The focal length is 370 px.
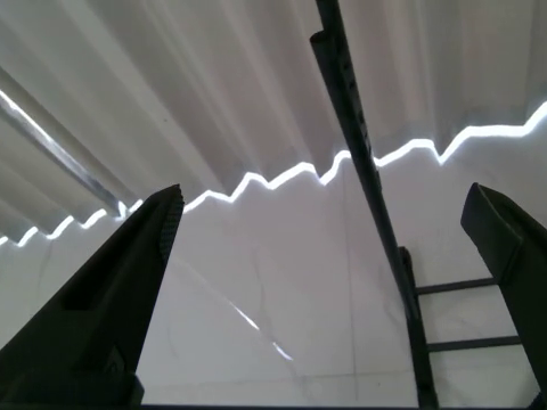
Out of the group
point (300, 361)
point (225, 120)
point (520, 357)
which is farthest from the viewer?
point (225, 120)

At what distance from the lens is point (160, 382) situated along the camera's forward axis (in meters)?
0.965

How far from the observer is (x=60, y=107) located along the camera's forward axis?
3.526 feet

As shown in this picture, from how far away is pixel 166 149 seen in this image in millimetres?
1164

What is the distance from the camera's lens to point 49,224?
1.500 meters

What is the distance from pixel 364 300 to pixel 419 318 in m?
0.138

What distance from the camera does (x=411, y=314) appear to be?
0.802m

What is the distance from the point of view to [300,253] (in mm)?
1038

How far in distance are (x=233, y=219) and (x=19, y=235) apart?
97.2 centimetres

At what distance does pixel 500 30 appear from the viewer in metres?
0.832

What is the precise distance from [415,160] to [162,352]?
0.894 metres

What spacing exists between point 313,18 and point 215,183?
596mm

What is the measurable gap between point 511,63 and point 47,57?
1.159m

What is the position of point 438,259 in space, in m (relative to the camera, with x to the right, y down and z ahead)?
(0.410, 0.135, 0.901)

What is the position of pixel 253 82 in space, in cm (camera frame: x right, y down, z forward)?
(-5.3, -32.6, 98.9)

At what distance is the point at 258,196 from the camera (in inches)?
47.66

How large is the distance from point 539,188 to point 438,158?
0.263 meters

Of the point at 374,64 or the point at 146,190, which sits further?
the point at 146,190

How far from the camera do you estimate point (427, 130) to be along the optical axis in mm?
1028

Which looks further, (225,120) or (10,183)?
(10,183)

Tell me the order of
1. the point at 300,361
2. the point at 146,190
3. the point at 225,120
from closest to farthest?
1. the point at 300,361
2. the point at 225,120
3. the point at 146,190

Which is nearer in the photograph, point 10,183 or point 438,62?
point 438,62

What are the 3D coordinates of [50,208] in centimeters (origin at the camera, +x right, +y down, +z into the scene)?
(-84.5, 1.5, 144.1)
